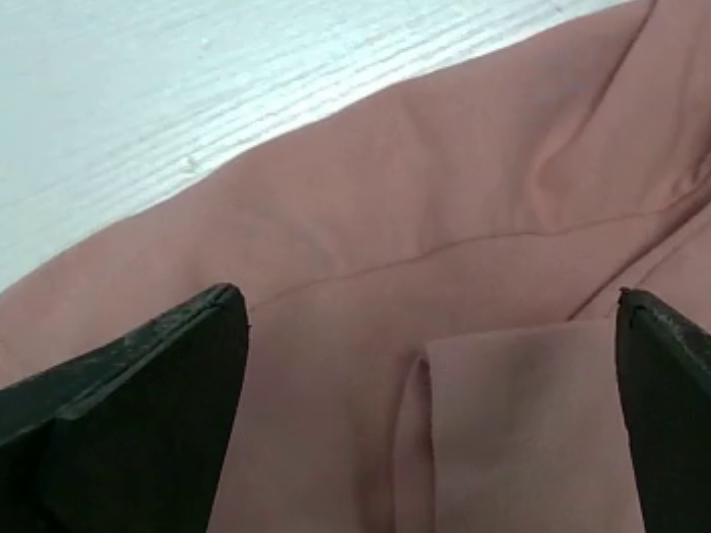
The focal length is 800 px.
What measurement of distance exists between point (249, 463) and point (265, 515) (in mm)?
14

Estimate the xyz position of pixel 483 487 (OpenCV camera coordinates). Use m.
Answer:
(0.032, 0.055, 0.199)

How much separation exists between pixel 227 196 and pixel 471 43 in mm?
85

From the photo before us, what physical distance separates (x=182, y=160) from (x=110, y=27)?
0.04 m

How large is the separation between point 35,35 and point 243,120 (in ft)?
0.20

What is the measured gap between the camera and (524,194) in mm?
212

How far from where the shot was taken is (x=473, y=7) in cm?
23.0

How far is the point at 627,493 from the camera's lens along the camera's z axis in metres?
0.20

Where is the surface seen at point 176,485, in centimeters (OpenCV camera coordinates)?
(-2.5, 3.1, 12.0)

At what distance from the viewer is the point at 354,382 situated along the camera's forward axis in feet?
0.69

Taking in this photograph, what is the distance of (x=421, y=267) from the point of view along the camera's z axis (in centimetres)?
21.1

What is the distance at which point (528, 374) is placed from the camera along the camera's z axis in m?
0.19

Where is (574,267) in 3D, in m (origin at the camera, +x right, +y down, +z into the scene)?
(0.059, 0.000, 0.210)

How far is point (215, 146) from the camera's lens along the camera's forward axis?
0.23 meters

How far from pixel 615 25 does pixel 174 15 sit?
12.6 centimetres

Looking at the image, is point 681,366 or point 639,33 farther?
point 639,33

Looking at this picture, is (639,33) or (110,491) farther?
(639,33)

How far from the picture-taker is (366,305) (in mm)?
211

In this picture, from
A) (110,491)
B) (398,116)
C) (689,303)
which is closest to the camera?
(110,491)

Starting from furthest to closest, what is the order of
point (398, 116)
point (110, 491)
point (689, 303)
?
point (398, 116), point (689, 303), point (110, 491)

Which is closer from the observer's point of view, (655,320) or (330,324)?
(655,320)

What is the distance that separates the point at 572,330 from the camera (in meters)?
0.19

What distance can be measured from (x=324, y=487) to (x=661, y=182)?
12.3 cm
